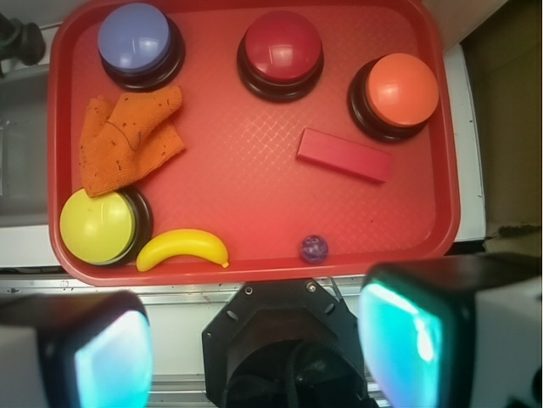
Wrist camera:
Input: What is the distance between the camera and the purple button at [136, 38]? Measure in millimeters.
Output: Looks like 257 mm.
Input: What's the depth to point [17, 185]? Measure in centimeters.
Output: That's 29.0 cm.
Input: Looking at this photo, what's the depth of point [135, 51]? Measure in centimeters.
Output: The depth is 25.8 cm.
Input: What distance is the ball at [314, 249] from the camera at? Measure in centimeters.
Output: Somewhere near 26.1 cm.
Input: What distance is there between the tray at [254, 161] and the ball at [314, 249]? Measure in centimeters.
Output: My estimate is 10.5 cm.
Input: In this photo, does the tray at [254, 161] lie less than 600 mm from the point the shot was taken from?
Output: yes
